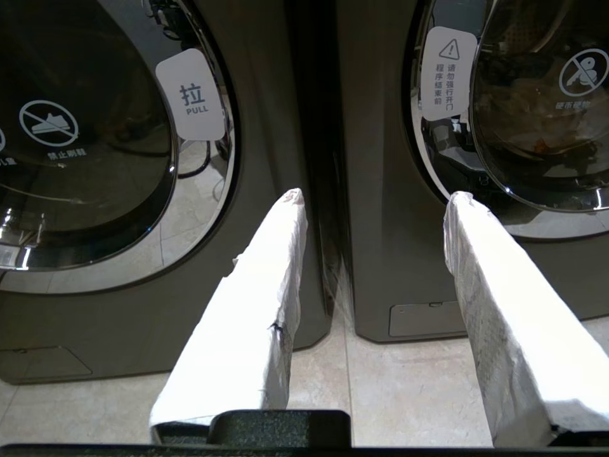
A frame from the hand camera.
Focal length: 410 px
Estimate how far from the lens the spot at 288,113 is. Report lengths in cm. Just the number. 48.4
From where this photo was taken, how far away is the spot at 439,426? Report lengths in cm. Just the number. 71.2
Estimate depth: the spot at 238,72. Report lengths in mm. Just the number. 429
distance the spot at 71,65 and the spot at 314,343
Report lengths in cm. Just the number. 64.3
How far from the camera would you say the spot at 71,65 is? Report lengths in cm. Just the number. 41.6
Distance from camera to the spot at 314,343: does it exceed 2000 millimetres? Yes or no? No.
